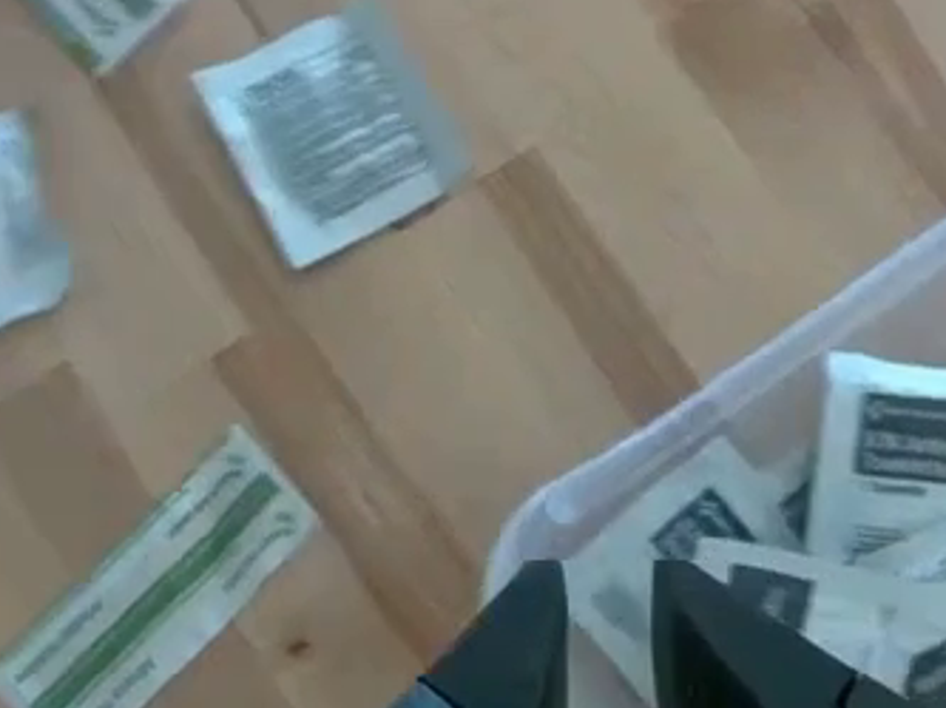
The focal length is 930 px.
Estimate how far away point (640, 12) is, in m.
0.24
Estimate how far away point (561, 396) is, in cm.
23.6
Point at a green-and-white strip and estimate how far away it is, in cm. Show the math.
Position in the image: (126, 629)
Edges: (112, 554), (203, 645)
Apparent size = √((203 − 112)² + (645 − 554)²) = 129 px
Actual size ≈ 3.2 cm
Depth = focal length × actual size / apparent size = 930 × 3.2 / 129 = 23.1 cm
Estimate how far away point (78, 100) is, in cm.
23.7
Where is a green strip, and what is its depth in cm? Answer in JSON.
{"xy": [194, 567], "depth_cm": 23.1}
